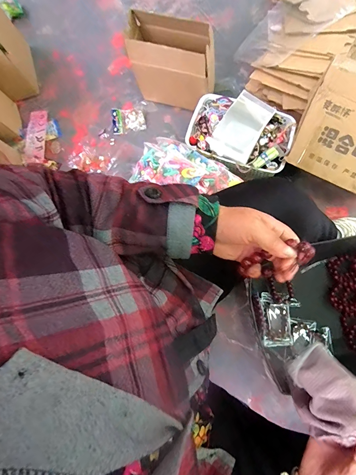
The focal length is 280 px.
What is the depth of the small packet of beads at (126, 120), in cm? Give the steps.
Edge pixels: (111, 121), (146, 121)
Real size ≈ 11.3 cm
Apparent size = 146 - 111 = 35 px
Distance = focal length · real size / apparent size = 280 · 11.3 / 35 = 90.4 cm
